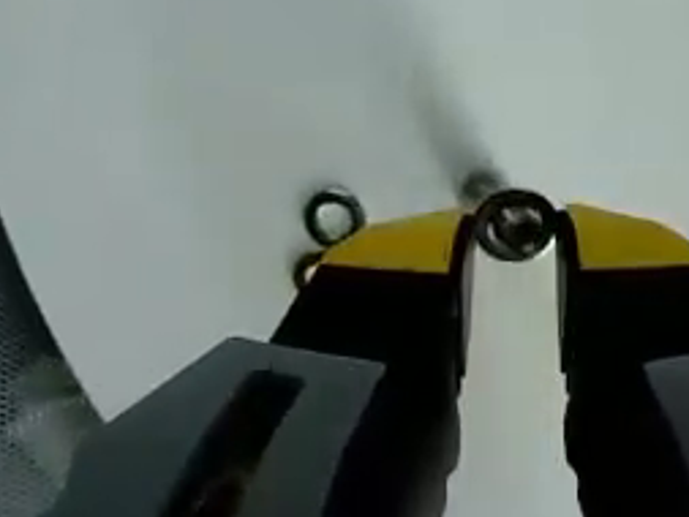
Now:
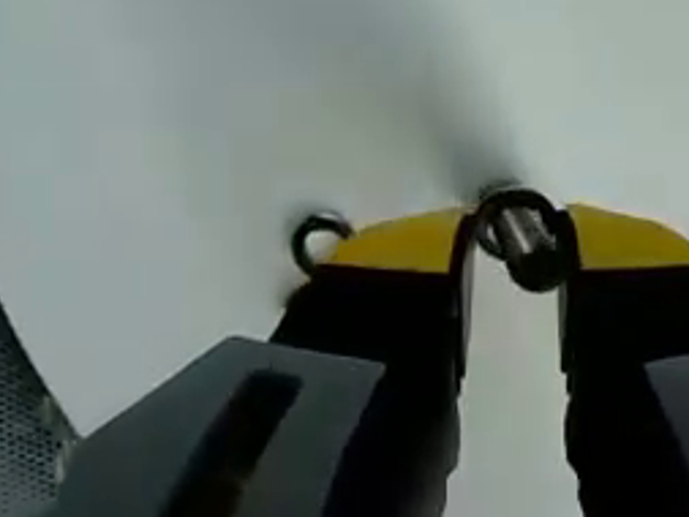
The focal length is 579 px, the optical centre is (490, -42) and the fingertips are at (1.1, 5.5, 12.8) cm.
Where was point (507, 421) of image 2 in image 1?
[500, 420]
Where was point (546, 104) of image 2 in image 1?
[532, 117]
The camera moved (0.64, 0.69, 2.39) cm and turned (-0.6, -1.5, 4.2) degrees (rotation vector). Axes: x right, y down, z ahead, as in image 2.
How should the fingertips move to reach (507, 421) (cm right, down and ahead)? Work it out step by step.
Match in image 1: (500, 420)
Lens distortion: too large to triangulate
Estimated depth ≈ 12.4 cm
Right of the camera ≈ 0.5 cm
Down from the camera ≈ 13.1 cm
Offset = (right, down, depth) − fingertips = (0.5, 13.1, 12.4) − (1.1, 5.5, 12.8) = (-0.6, 7.6, -0.4) cm
Is that point where the fingertips would close? no
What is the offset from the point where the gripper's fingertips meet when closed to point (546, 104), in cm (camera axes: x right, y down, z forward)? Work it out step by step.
Match in image 1: (532, 117)
Lens distortion: too large to triangulate
Estimated depth ≈ 15.1 cm
Right of the camera = (x − centre x) × depth ÷ focal length = (546 − 490) × 15.1 ÷ 579 = 1.5 cm
Down from the camera = (y − centre y) × depth ÷ focal length = (104 − (-42)) × 15.1 ÷ 579 = 3.8 cm
Offset = (right, down, depth) − fingertips = (1.5, 3.8, 15.1) − (1.1, 5.5, 12.8) = (0.4, -1.7, 2.3) cm
Is that point where the fingertips would close? no
